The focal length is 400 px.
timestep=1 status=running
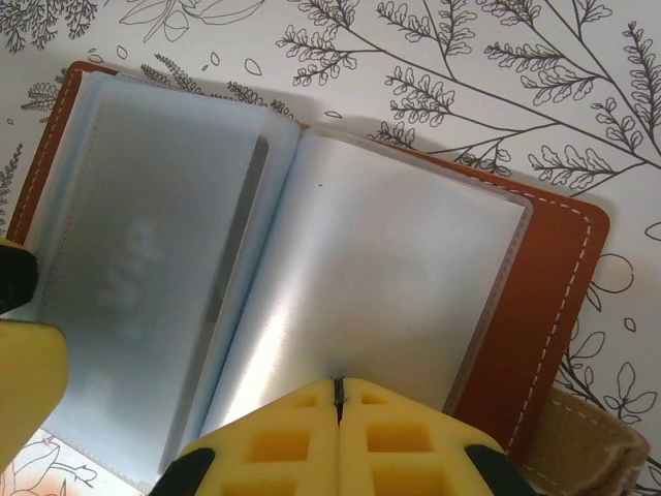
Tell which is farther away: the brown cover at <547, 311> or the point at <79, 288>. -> The point at <79, 288>
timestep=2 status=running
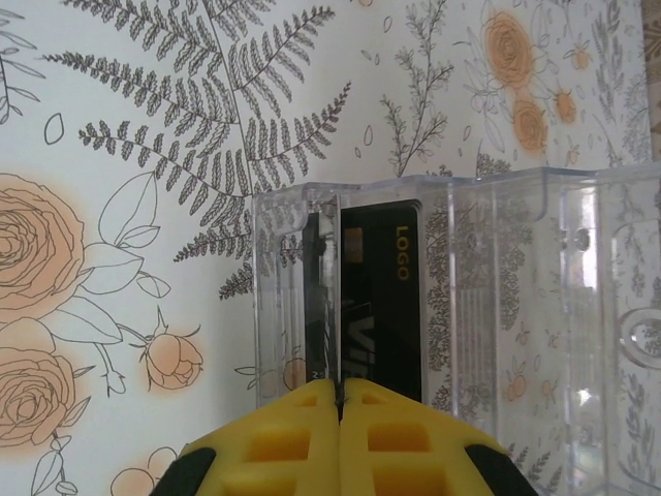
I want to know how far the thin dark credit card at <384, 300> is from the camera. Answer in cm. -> Around 11 centimetres
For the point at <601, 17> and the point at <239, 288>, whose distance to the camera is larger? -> The point at <601, 17>
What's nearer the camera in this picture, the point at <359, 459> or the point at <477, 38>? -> The point at <359, 459>
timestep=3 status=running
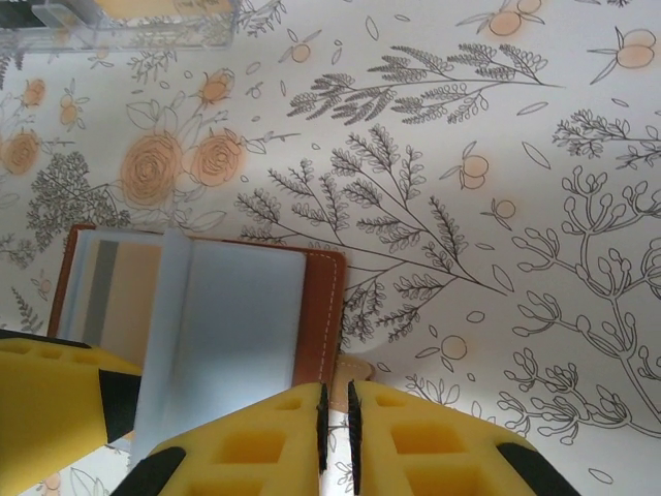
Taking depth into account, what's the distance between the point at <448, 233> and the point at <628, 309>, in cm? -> Around 6 centimetres
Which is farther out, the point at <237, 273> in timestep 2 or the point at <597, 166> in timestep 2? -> The point at <597, 166> in timestep 2
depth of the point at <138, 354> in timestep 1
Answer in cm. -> Around 10 centimetres
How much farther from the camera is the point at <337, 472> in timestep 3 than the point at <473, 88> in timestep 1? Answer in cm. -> 6 centimetres
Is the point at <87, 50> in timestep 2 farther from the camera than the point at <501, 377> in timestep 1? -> Yes
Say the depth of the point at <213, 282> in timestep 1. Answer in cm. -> Around 10 centimetres
